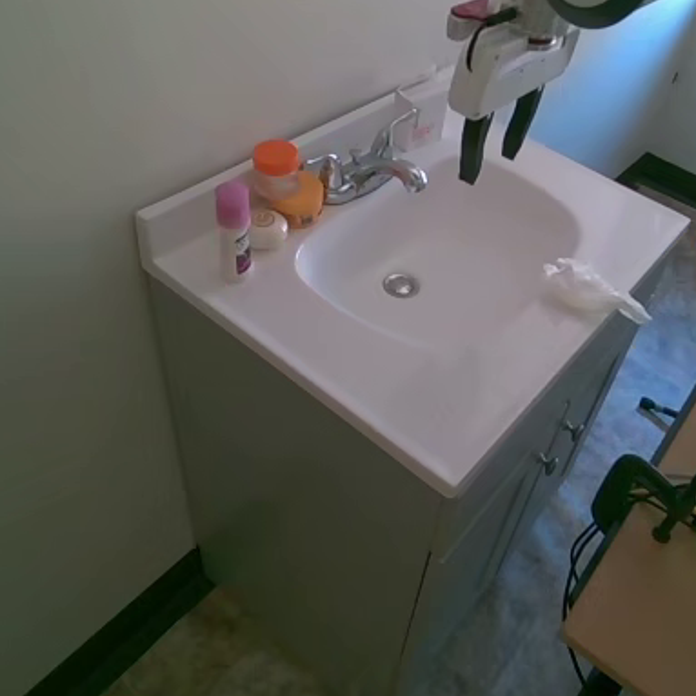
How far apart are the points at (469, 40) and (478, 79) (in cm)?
3.6
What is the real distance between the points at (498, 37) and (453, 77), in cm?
5.6
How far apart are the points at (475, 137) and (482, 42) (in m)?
0.11
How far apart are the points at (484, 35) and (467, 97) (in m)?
0.06
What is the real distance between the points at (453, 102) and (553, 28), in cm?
11.8
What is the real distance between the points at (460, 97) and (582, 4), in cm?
16.4
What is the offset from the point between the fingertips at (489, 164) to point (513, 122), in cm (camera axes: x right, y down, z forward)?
2.8, -4.9, 0.2
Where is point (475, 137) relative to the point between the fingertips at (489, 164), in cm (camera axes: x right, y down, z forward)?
-2.2, -1.6, -7.6
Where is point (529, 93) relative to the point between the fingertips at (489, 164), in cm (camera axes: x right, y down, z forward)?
4.3, -7.5, -2.7
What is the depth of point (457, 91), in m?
0.68
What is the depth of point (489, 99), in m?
0.70
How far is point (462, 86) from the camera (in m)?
0.68
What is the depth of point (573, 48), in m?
0.79
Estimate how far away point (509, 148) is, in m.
0.84
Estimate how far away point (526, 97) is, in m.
0.80
